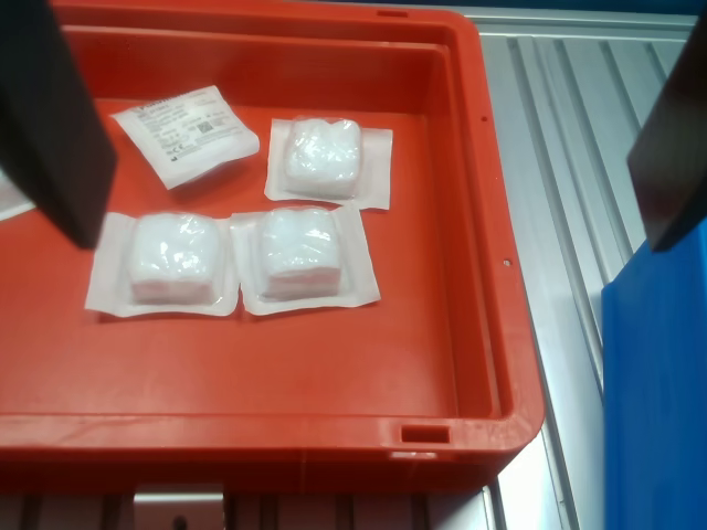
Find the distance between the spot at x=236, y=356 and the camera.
39.1 cm
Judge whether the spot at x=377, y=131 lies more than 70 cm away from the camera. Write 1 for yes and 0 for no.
0
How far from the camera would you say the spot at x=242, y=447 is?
29.1 cm
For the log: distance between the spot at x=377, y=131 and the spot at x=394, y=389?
19.5 cm
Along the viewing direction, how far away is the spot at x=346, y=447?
29.3 cm
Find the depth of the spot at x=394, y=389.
38.9 cm
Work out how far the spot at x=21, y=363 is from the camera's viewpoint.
37.7 cm
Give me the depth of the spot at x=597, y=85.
54.6 cm
